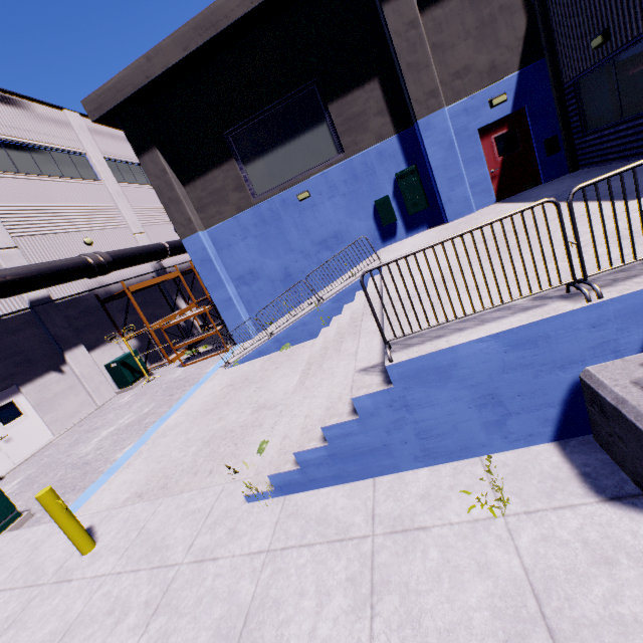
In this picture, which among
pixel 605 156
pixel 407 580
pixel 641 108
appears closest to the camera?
pixel 407 580

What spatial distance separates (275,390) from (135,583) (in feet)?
14.6

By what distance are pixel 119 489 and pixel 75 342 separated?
10857 mm

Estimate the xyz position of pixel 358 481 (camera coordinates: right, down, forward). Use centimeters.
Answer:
(46, 200, 401)

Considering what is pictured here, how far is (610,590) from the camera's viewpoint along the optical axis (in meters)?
2.19

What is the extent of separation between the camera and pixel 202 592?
3479mm

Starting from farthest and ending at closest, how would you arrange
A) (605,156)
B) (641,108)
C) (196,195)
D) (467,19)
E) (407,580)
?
(196,195)
(467,19)
(605,156)
(641,108)
(407,580)

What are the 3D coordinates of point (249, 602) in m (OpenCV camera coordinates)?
(-0.71, 2.76, 3.16)

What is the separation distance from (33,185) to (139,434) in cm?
1435

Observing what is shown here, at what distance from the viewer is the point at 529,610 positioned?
2266mm

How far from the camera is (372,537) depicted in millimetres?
3260

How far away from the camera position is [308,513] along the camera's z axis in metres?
3.87

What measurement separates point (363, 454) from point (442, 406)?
113 cm

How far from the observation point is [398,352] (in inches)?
142

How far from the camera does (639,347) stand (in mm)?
2951

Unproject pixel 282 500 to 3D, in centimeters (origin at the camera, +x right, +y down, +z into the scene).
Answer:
(-51, 237, 424)

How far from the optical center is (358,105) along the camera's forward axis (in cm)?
1123

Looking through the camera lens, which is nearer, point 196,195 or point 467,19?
point 467,19

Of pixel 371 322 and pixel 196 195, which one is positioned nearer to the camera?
pixel 371 322

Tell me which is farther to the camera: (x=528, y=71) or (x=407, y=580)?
(x=528, y=71)

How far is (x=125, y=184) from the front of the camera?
2111cm

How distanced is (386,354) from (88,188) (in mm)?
21744

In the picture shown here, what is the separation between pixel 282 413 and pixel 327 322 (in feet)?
15.2
